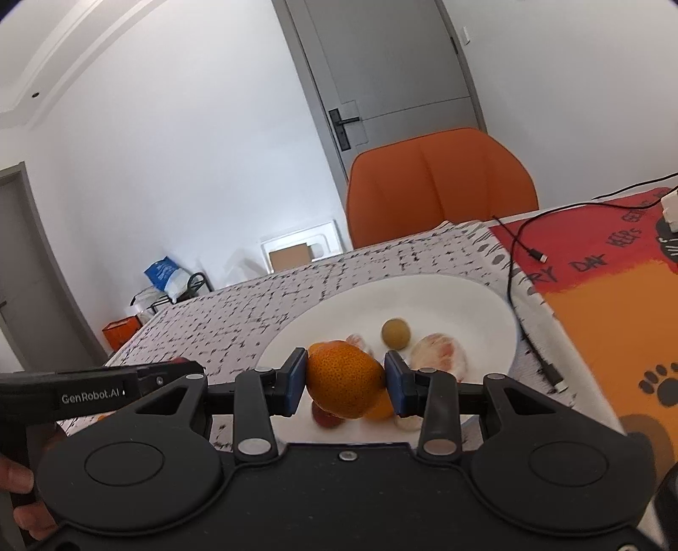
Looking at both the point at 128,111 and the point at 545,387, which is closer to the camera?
the point at 545,387

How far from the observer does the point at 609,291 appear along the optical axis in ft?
0.776

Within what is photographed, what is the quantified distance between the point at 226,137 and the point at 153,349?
1533 millimetres

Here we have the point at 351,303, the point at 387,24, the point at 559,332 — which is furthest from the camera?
the point at 387,24

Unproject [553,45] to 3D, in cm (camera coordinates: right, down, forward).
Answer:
(61.8, -70.7, 60.0)

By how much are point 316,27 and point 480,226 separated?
1.574m

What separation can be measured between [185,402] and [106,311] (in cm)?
296.3

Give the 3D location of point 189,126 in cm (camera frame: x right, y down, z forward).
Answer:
(-95.5, -92.1, 156.7)

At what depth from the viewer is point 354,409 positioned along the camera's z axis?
0.384ft

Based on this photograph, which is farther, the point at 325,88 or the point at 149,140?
the point at 149,140

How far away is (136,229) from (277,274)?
6.286 feet

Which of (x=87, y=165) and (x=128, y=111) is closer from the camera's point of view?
(x=128, y=111)

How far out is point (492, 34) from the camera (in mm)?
908

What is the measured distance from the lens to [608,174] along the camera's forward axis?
2.059ft

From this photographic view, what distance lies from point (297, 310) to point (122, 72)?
7.455ft

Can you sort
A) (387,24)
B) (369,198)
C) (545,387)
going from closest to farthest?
(545,387), (369,198), (387,24)

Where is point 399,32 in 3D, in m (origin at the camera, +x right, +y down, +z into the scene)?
(0.272, -1.312, 1.284)

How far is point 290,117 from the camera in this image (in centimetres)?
153.5

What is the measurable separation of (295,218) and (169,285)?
2.965 feet

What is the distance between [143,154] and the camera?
1.638 metres

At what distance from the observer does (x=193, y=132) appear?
1585 millimetres

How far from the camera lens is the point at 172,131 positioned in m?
1.578

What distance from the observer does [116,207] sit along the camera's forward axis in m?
1.788
